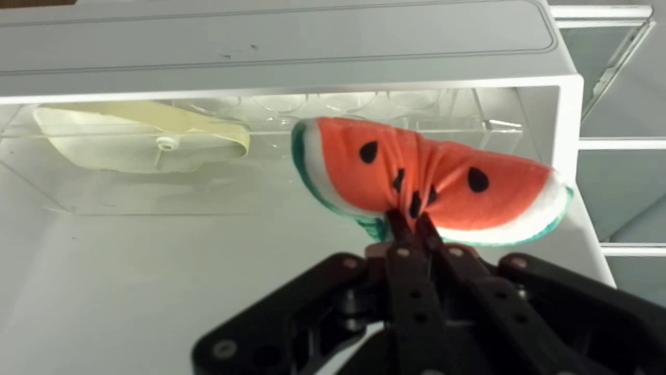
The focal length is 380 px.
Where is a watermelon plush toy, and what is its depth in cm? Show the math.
Position in the image: (468, 192)
Opposite edges: (293, 162), (558, 222)
Size in pixels = sqrt((558 - 293)**2 + (222 - 162)**2) = 272 px
Actual size ~ 11.2 cm
Distance = focal length * actual size / size in pixels = 380 * 11.2 / 272 = 15.6 cm
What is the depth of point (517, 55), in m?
0.195
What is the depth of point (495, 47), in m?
0.200
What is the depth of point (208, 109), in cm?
30.3
